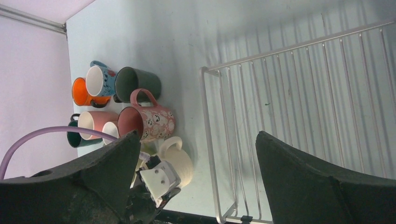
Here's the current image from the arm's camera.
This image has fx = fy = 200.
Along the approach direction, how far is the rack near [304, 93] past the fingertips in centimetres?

Around 18.2 cm

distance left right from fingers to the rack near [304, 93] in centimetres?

Right by 19.9 cm

